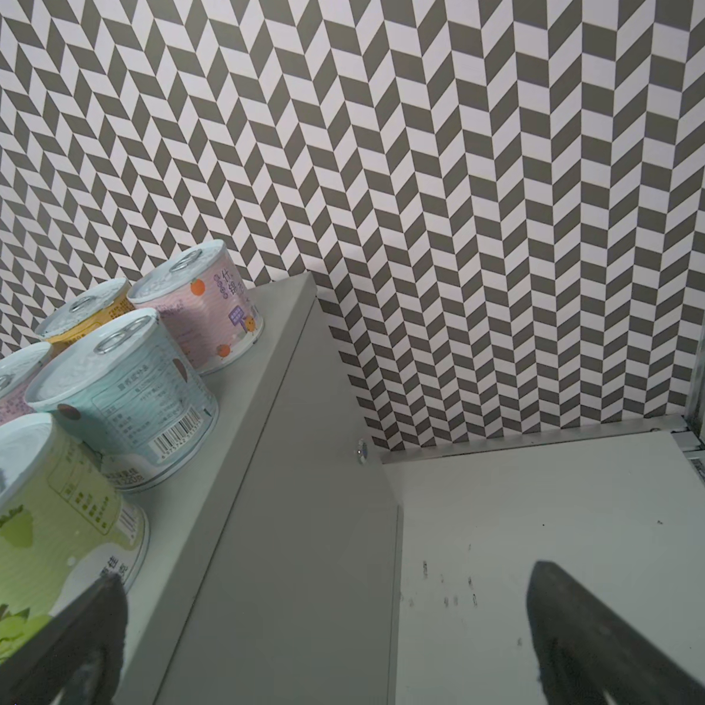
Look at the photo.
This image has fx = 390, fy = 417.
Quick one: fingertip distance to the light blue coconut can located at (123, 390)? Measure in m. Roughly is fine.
Distance is 0.12m.
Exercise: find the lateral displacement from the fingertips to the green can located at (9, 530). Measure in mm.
My estimate is 91mm to the left.
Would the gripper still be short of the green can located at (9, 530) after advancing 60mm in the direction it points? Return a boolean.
false
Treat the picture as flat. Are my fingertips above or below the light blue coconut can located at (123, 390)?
In the picture, the fingertips are below the light blue coconut can located at (123, 390).
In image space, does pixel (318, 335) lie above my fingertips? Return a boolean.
True.
